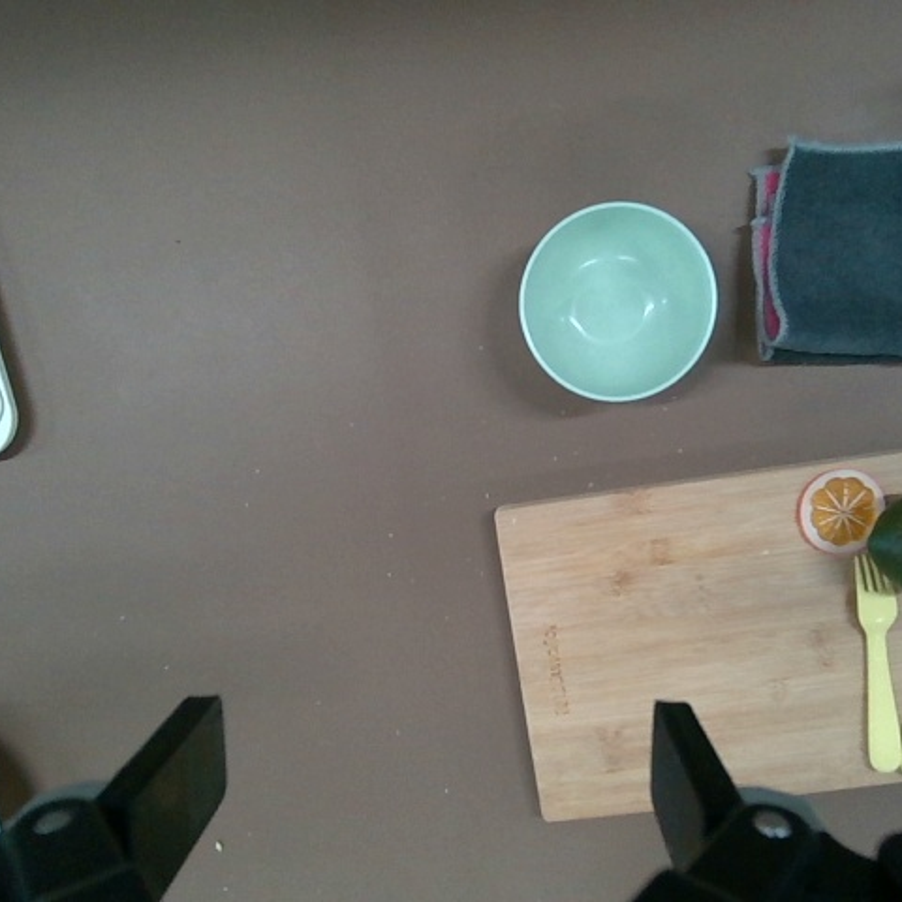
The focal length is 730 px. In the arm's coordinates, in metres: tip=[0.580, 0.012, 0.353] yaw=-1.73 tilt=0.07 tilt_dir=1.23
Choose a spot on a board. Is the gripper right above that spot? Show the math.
Board: pixel (696, 641)
Spot straight below the gripper: (507, 486)
Error right in the picture ≈ 0.132 m
Error up in the picture ≈ -0.109 m
Picture right, in the arm's axes = (cos(yaw), sin(yaw)) = (cos(-1.73), sin(-1.73)) = (-0.159, -0.987)
Picture up, in the arm's axes = (-sin(yaw), cos(yaw)) = (0.987, -0.159)
Move = error right · picture right + error up · picture up = 0.132 · (-0.159, -0.987) + (-0.109) · (0.987, -0.159) = (-0.129, -0.113) m
Target = tip + move = (0.580, 0.012) + (-0.129, -0.113) = (0.451, -0.101) m
Length of the move = √((-0.129)² + (-0.113)²) = 0.171 m
Lined up (within 0.02 m)? 0.171 ≥ 0.02, so no
